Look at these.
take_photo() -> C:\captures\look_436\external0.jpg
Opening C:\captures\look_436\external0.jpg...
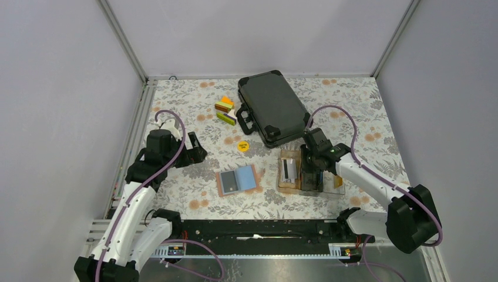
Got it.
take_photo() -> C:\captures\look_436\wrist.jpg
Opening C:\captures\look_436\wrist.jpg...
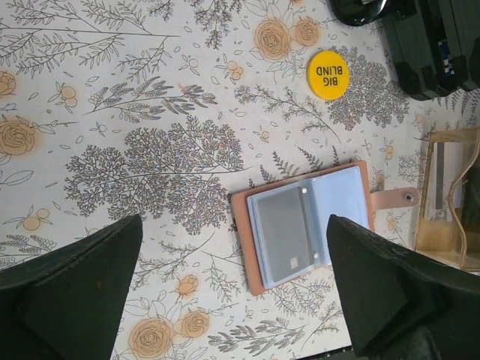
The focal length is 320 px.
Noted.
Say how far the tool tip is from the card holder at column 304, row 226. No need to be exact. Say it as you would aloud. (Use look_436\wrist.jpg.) One hundred ninety-one millimetres
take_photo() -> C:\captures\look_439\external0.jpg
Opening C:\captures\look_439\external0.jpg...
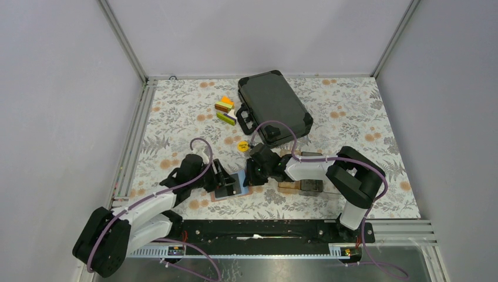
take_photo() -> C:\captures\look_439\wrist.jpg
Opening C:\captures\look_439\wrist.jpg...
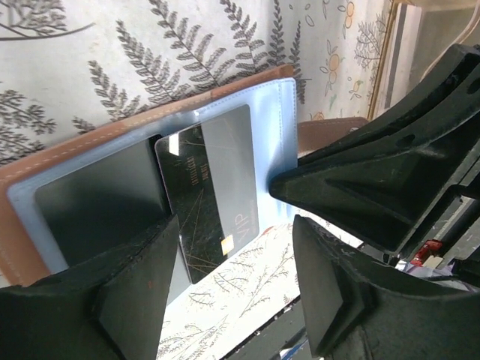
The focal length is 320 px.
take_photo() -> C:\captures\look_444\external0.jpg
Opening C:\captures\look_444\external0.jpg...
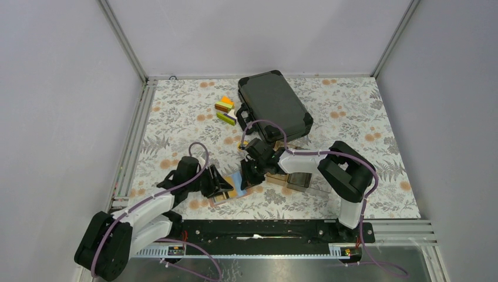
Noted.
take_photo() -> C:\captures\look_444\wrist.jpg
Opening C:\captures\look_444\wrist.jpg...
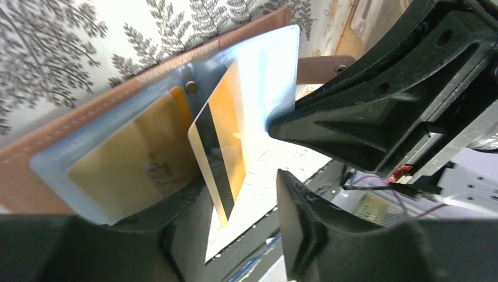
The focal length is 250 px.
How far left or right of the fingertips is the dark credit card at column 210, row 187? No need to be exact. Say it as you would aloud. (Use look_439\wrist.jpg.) Thirteen millimetres left
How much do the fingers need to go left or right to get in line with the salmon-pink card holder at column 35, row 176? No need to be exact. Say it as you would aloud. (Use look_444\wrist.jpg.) Sixty-eight millimetres left
